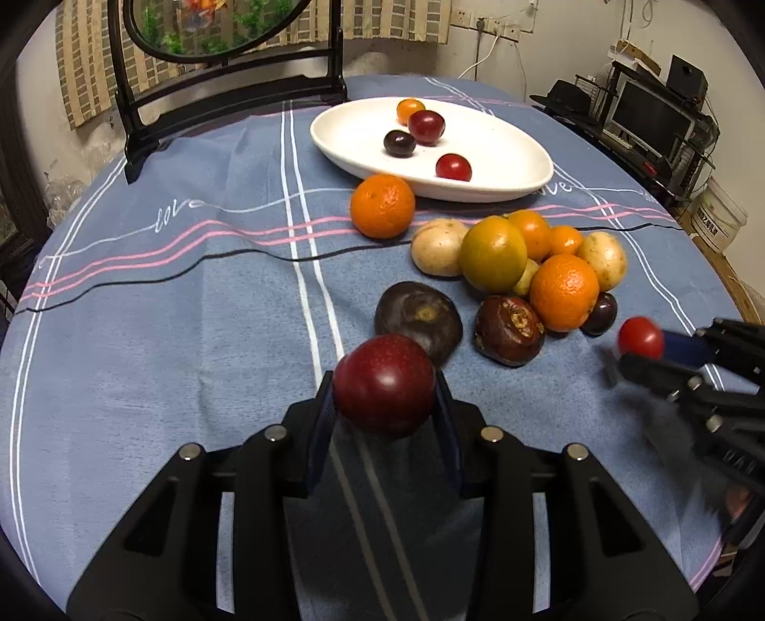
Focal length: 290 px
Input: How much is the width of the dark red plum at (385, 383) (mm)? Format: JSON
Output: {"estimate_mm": 37}
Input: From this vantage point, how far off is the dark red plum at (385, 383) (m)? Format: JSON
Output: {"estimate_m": 0.093}
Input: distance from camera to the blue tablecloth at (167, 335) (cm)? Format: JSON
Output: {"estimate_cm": 14.5}
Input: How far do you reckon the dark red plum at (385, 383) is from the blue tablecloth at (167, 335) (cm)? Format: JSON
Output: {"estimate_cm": 14.3}
